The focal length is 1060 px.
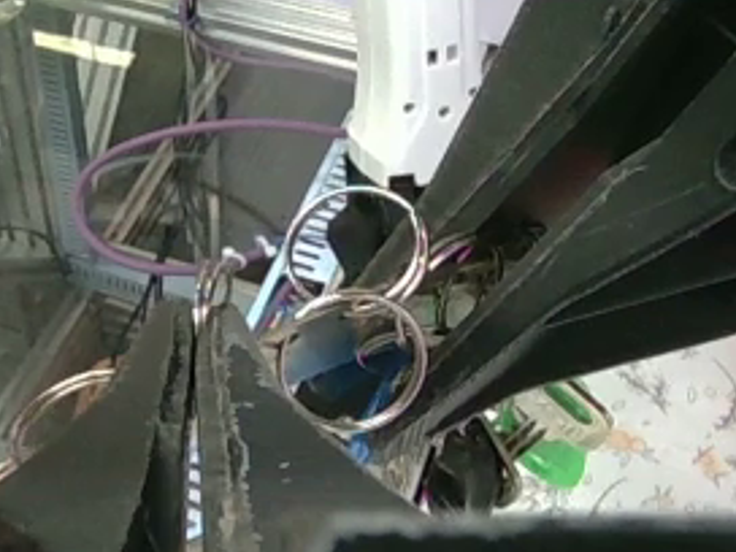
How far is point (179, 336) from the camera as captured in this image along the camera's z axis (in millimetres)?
126

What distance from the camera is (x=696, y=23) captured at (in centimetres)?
16.9

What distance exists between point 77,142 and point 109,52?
0.112 m

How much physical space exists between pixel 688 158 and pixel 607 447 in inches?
19.51

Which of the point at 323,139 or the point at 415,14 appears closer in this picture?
the point at 415,14

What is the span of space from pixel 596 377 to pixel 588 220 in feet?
1.679

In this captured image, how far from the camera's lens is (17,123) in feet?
2.548

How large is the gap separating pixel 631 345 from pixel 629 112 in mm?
47

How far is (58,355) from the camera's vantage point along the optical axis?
2.104 ft

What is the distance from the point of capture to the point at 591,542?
36 mm

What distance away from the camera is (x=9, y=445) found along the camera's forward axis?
0.593 metres

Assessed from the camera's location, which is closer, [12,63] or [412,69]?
[412,69]

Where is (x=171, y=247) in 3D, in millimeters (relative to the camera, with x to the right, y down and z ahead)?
(-134, -19, 715)

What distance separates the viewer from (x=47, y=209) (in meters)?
0.722

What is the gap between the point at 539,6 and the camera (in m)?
0.168

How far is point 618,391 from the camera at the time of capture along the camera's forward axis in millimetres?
659

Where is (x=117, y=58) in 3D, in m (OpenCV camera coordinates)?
(-0.205, -0.178, 0.840)

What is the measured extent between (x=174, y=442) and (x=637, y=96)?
0.108m

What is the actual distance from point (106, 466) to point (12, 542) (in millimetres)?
53

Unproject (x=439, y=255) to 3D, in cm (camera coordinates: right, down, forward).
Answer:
(1.1, -0.4, 17.8)
